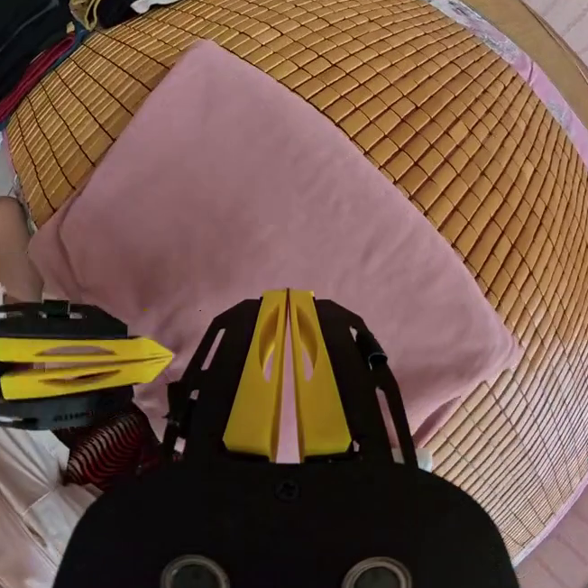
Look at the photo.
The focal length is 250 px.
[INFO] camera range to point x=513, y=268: 24.0 cm
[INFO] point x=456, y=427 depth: 23.4 cm
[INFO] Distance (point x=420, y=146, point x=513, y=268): 18.4 cm
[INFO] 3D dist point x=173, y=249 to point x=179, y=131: 12.4 cm
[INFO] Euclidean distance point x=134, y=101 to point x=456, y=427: 55.7 cm
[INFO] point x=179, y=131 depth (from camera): 20.9 cm
